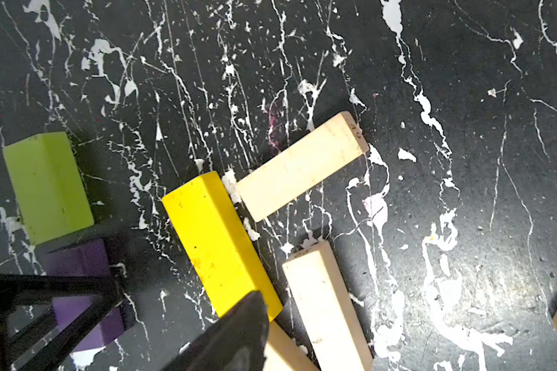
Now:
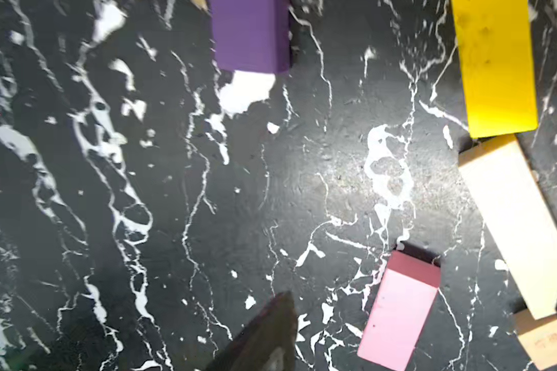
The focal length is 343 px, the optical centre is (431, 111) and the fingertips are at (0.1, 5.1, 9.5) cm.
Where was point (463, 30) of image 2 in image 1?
[199, 269]
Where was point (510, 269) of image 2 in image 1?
out of view
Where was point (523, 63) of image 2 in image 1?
[243, 278]
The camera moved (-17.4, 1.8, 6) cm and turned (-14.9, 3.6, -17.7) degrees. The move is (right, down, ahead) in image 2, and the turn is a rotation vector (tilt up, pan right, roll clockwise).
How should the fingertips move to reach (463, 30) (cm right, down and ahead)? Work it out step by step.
Same point in image 1: (199, 269)
Lens distortion: small
With the camera's turn undone = (199, 269) rotated by (14.9, -3.6, 17.7) degrees = (157, 99)
Shift in x = 157 - 463 = -306 px
Pixels from centre = 157 - 431 = -274 px
Depth = (focal length * move right - pixels from centre * move ahead) / shift = (343 * (-17.4) - (-274) * 6) / (-306) = (-5968.2 - (-1644)) / (-306) = -4324.2 / (-306) = 14.1 cm
Right of the camera ≈ 1.3 cm
Down from the camera ≈ -3.2 cm
From the fingertips = (right, down, depth) - fingertips = (1.3, -3.2, 14.1) - (0.1, 5.1, 9.5) = (1.2, -8.3, 4.6) cm
If I closed now, would that point be between the fingertips? no
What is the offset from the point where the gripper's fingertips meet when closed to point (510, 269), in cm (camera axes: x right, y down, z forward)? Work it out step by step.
Same point in image 1: out of view, so can't triangulate
Depth ≈ 17.0 cm
Right of the camera ≈ 3.9 cm
Down from the camera ≈ 7.3 cm
From the fingertips = (right, down, depth) - fingertips = (3.9, 7.3, 17.0) - (0.1, 5.1, 9.5) = (3.8, 2.2, 7.5) cm
If I closed now, would that point be between the fingertips? no
